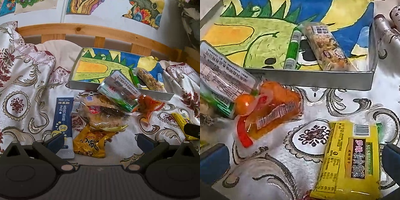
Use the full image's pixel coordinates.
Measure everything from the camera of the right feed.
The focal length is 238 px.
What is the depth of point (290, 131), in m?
0.265
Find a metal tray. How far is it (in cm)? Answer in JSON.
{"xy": [335, 81], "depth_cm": 32.2}
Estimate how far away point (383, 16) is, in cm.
41.3
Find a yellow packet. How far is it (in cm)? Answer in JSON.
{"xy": [350, 162], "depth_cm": 19.2}
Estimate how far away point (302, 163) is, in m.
0.205
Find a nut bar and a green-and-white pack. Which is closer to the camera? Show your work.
Nut bar: at (328, 51), depth ≈ 34.2 cm
Green-and-white pack: at (221, 76), depth ≈ 29.2 cm
Depths: 29.2 < 34.2
Closer: green-and-white pack
